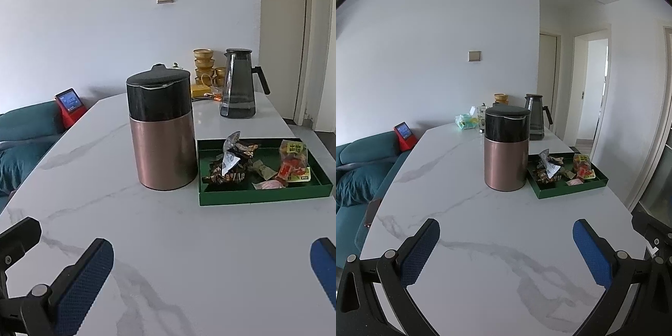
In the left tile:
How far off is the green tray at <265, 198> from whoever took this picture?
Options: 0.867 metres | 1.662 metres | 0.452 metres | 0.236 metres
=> 0.452 metres
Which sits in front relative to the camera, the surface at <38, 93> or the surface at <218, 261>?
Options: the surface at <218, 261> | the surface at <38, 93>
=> the surface at <218, 261>
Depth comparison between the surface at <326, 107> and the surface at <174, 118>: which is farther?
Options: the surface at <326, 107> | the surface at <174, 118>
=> the surface at <326, 107>
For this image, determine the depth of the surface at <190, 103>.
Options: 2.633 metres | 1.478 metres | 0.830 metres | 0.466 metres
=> 0.466 metres
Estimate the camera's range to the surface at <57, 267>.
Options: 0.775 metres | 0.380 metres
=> 0.380 metres
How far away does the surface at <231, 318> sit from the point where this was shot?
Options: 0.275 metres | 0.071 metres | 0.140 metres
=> 0.275 metres
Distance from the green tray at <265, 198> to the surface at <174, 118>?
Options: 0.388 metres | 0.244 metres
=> 0.244 metres
